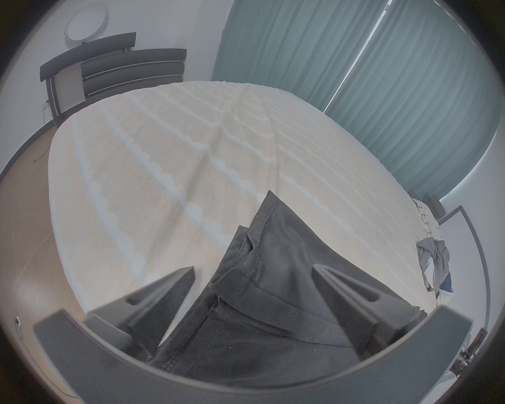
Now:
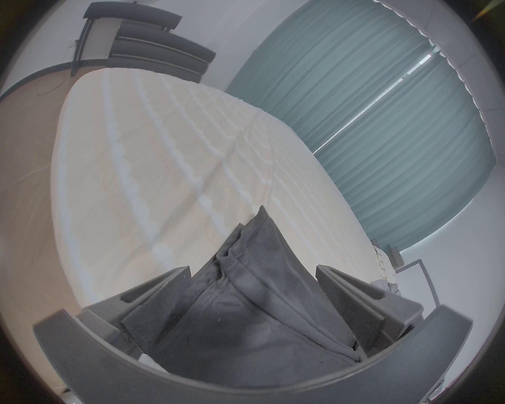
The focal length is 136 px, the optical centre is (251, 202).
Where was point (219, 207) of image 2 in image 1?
[212, 212]
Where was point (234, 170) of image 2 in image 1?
[225, 160]
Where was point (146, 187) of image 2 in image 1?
[125, 217]
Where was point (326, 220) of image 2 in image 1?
[357, 184]
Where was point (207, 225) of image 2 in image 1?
[199, 239]
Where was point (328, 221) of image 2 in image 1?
[359, 184]
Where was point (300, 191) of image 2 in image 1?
[317, 158]
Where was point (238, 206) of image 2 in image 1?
[238, 203]
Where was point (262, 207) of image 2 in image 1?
[269, 192]
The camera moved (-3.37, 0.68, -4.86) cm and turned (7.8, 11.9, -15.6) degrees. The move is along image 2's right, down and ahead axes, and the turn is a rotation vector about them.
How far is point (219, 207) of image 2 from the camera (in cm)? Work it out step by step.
Same point in image 1: (212, 212)
Lens distortion: small
Without the rotation = (212, 212) rotated by (-7.8, -11.9, 15.6) degrees = (174, 216)
Parallax in x = 174 − 219 = -45 px
Pixels from centre = 174 − 251 = -77 px
Depth = (focal length × move right − pixels from centre × move ahead) / parallax = (136 × (-3.37) − (-77) × (-4.86)) / (-45) = (-458.32 − 374.22) / (-45) = -832.54 / (-45) = 18.5 cm
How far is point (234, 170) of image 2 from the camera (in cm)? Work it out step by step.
Same point in image 1: (225, 160)
Lens distortion: small
Without the rotation = (225, 160) rotated by (-7.8, -11.9, 15.6) degrees = (206, 168)
Parallax in x = 206 − 234 = -28 px
Pixels from centre = 206 − 251 = -45 px
Depth = (focal length × move right − pixels from centre × move ahead) / parallax = (136 × (-3.37) − (-45) × (-4.86)) / (-28) = (-458.32 − 218.7) / (-28) = -677.02 / (-28) = 24.2 cm
